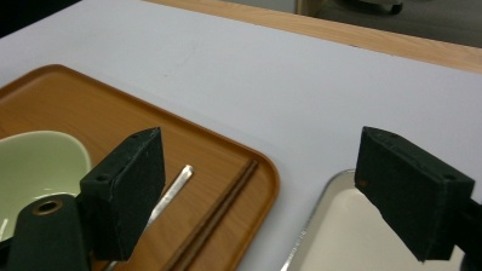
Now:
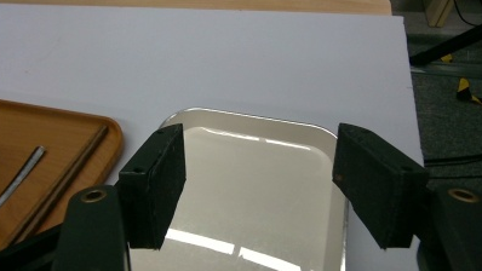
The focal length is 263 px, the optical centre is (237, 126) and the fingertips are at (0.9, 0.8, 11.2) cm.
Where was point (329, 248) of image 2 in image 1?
out of view
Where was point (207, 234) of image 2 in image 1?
out of view
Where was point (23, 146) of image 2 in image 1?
[170, 160]
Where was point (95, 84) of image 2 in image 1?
[236, 106]
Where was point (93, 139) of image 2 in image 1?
[245, 174]
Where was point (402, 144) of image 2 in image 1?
out of view
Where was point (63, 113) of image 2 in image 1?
[212, 134]
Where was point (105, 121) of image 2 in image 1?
[258, 156]
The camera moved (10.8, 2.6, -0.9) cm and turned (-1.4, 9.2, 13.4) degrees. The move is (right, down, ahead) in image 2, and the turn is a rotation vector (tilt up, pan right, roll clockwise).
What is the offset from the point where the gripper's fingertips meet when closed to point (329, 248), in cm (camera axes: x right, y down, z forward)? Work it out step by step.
In image 1: out of view, so can't triangulate
Estimated depth ~ 15.8 cm
Right of the camera = (x - centre x) * depth / focal length = (329 - 237) * 15.8 / 263 = 5.5 cm
Down from the camera = (y - centre y) * depth / focal length = (248 - 126) * 15.8 / 263 = 7.3 cm
Offset = (right, down, depth) - fingertips = (5.5, 7.3, 15.8) - (0.9, 0.8, 11.2) = (4.6, 6.5, 4.6) cm
Would closing now pinch that exact spot? no
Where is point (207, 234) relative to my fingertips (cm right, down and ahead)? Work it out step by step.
In image 1: out of view, so can't triangulate
Estimated depth ~ 17.6 cm
Right of the camera = (x - centre x) * depth / focal length = (207 - 237) * 17.6 / 263 = -2.0 cm
Down from the camera = (y - centre y) * depth / focal length = (234 - 126) * 17.6 / 263 = 7.2 cm
Offset = (right, down, depth) - fingertips = (-2.0, 7.2, 17.6) - (0.9, 0.8, 11.2) = (-2.9, 6.4, 6.4) cm
Would closing now pinch that exact spot? no
